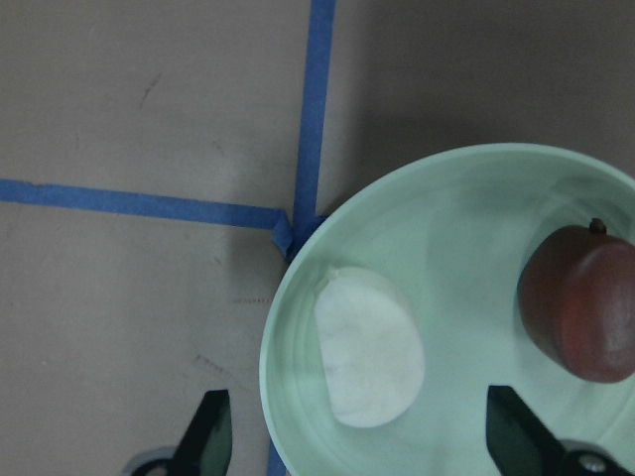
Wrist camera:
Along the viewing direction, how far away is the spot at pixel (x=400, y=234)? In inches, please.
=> about 8.0 inches
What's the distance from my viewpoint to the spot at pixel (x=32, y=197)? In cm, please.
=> about 20.1 centimeters
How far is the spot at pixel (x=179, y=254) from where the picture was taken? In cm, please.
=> about 20.9 centimeters
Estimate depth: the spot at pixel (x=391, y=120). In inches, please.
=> about 7.7 inches
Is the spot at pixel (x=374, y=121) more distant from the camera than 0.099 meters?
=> yes
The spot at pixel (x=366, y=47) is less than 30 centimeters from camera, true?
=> yes
